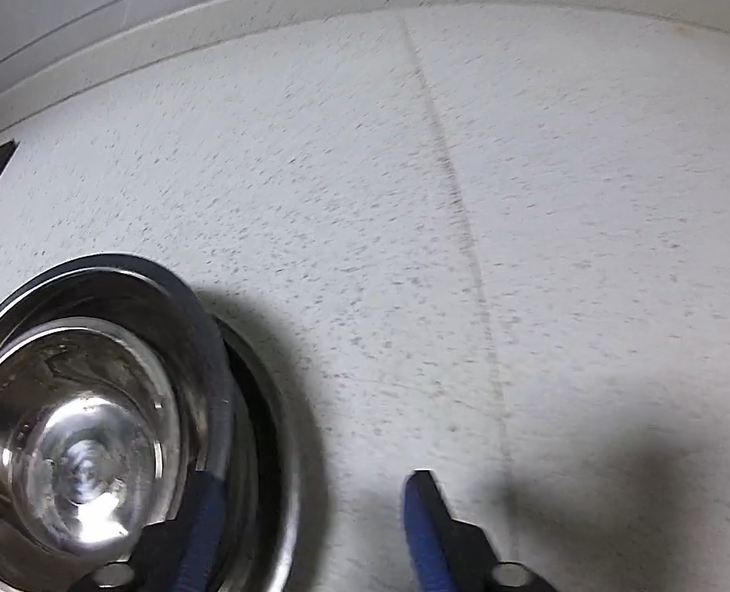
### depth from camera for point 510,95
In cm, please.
That's 30.2 centimeters.

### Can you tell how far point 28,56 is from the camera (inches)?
It's roughly 15.0 inches from the lens.

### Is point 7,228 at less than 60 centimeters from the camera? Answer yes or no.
Yes

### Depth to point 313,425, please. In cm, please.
Close to 19.6 centimeters.

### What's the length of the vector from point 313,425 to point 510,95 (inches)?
It's about 10.2 inches.

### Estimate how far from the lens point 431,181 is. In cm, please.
About 26.4 centimeters from the camera.

